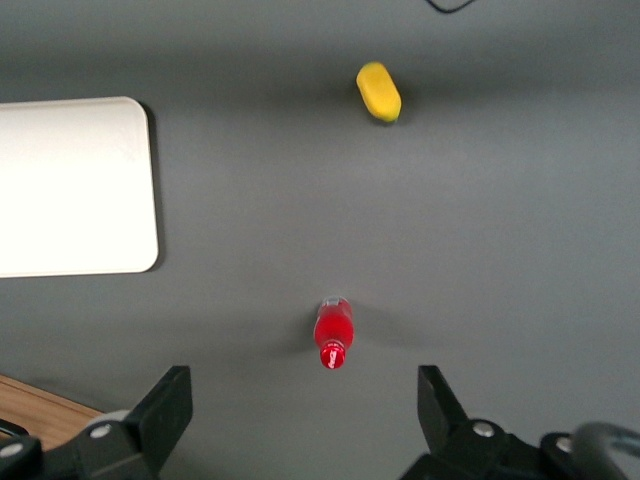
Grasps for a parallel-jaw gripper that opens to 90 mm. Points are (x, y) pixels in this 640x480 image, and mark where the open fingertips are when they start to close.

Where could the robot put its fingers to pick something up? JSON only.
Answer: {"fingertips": [[358, 106], [397, 86]]}

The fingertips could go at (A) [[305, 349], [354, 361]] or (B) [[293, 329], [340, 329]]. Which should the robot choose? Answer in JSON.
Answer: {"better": "A", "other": "slips"}

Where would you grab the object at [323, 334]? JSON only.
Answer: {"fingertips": [[305, 334], [362, 353]]}

